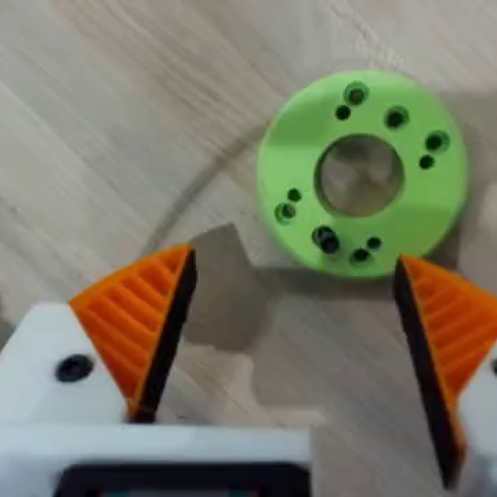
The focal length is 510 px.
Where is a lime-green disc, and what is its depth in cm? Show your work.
Pixel: (358, 102)
Opposite edges: (258, 173), (467, 173)
Span in pixels = 467 - 258 = 209 px
Real span ≈ 8.5 cm
Depth = focal length · real span / span in pixels = 510 · 8.5 / 209 = 20.7 cm
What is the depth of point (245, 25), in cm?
22.3
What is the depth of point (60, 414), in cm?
12.9
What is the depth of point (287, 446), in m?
0.111
